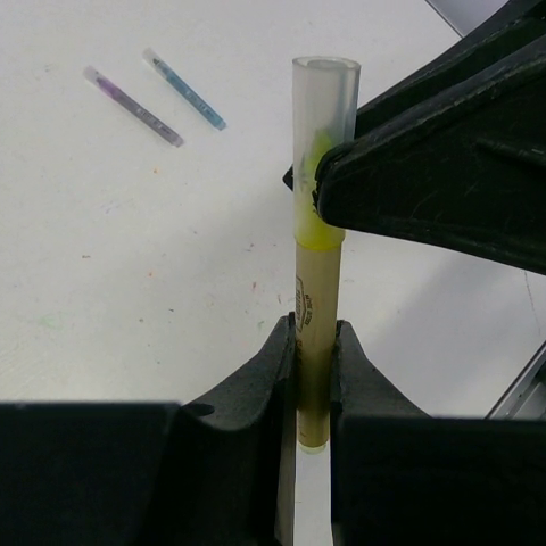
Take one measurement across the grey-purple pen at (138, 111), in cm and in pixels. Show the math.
True size ~ 12.8 cm
Endpoints: (85, 69), (181, 145)
Size in the image = sqrt((181 - 85)**2 + (145 - 69)**2) = 122 px
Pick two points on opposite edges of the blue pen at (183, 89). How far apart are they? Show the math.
True size ~ 12.6 cm
Endpoints: (144, 50), (223, 128)
Size in the image = sqrt((223 - 144)**2 + (128 - 50)**2) = 111 px
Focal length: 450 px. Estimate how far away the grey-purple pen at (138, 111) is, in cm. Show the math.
Distance = focal length * true size / size in the image = 450 * 12.8 / 122 = 47.2 cm
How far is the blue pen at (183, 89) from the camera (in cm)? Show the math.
Distance = focal length * true size / size in the image = 450 * 12.6 / 111 = 51.1 cm
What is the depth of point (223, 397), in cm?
8.2
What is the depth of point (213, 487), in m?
0.037
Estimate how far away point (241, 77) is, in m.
0.513
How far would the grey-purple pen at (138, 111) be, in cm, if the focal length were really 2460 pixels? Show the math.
Distance = focal length * true size / size in the image = 2460 * 12.8 / 122 = 258.1 cm
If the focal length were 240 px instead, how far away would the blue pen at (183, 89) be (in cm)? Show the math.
Distance = focal length * true size / size in the image = 240 * 12.6 / 111 = 27.2 cm
